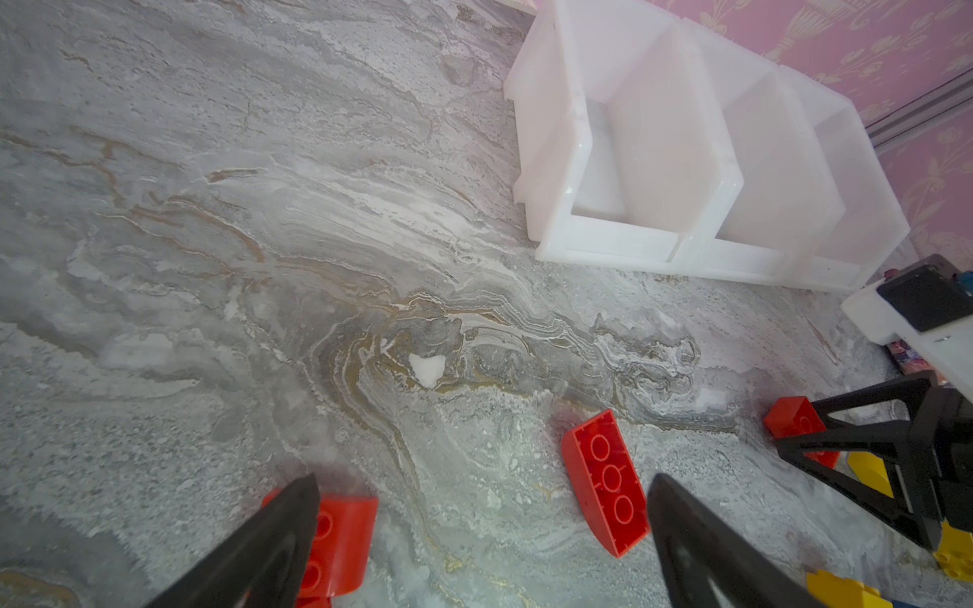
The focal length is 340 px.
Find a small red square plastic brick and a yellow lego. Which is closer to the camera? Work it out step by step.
Small red square plastic brick: at (603, 476), depth ≈ 19.2 cm
Yellow lego: at (866, 467), depth ≈ 29.6 cm
Compare the depths: 19.2 < 29.6
Closer to the camera: small red square plastic brick
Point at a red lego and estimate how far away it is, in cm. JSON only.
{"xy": [346, 514], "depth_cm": 14.7}
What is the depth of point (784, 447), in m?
0.259
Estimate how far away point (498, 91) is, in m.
0.282
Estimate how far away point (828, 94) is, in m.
0.331
